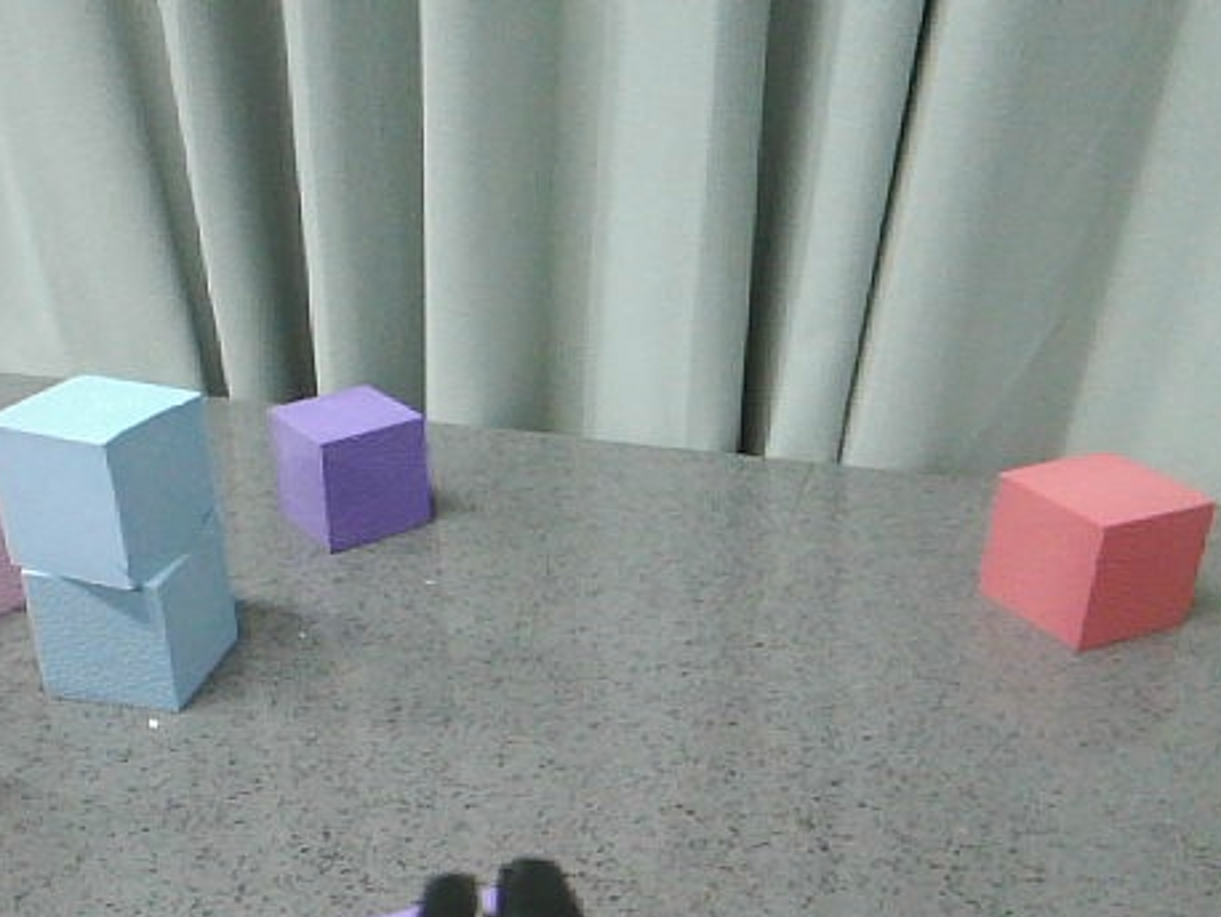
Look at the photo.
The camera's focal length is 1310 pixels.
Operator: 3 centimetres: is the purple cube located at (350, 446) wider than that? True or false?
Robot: True
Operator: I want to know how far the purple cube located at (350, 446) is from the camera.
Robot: Roughly 64.2 centimetres
